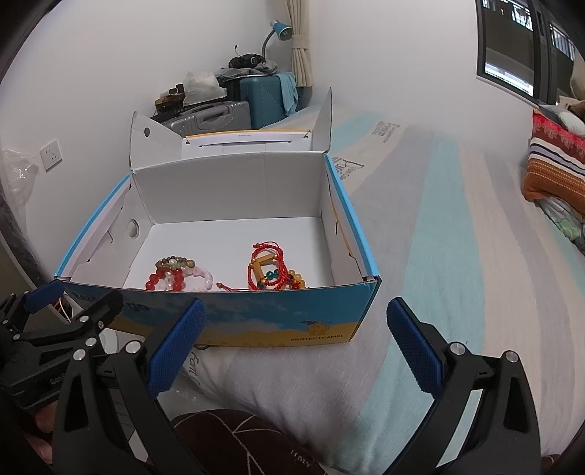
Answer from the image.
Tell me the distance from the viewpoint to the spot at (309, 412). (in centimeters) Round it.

about 17 cm

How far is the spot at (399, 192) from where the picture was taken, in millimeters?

about 488 mm

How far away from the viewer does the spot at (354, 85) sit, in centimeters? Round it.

about 105 cm

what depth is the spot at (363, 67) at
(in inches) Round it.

about 38 in

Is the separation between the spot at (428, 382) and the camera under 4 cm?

no

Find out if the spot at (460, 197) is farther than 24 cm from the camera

yes

